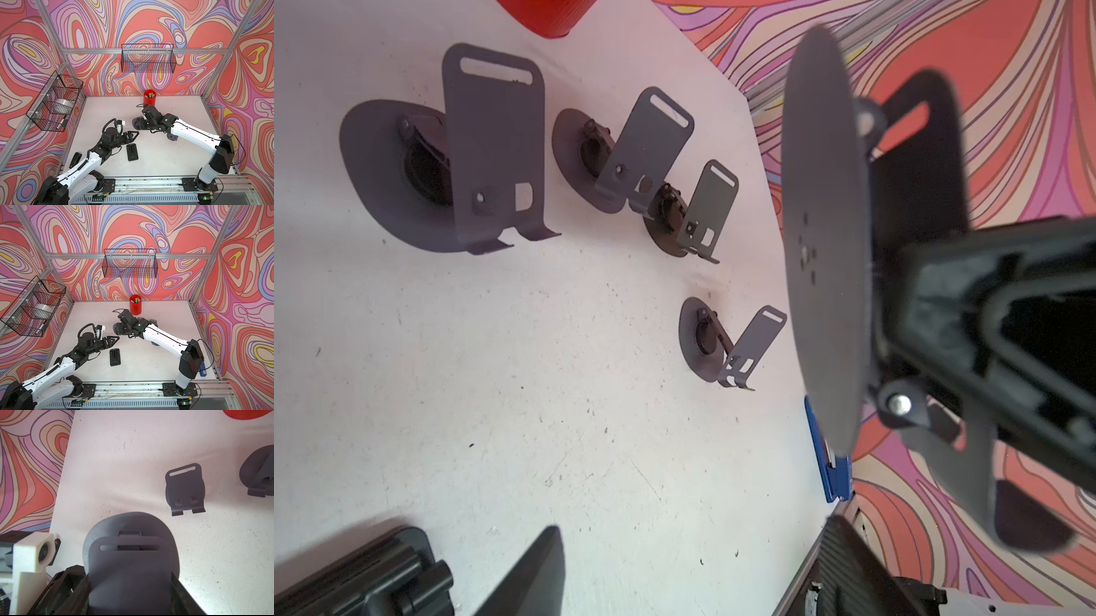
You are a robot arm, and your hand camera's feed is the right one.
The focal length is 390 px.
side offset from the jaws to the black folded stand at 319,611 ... Left: 12.6 cm
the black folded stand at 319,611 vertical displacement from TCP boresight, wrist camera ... Down: 5.7 cm
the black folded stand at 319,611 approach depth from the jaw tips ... 1.7 cm
